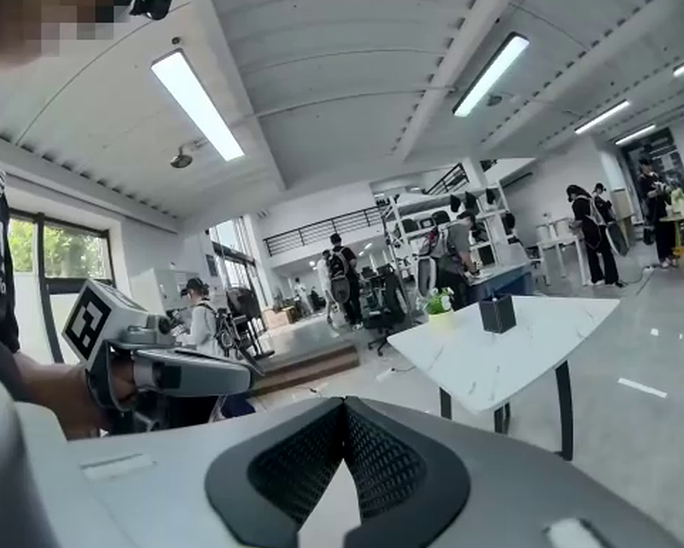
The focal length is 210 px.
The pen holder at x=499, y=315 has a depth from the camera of 2 feet.
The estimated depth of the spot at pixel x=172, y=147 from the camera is 6 feet.
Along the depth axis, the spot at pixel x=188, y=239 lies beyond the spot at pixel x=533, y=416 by 9 feet.
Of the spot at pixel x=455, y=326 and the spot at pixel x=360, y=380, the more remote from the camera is the spot at pixel x=360, y=380.
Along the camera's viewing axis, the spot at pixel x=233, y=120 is 6 feet out.
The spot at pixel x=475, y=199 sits 9 feet from the camera.
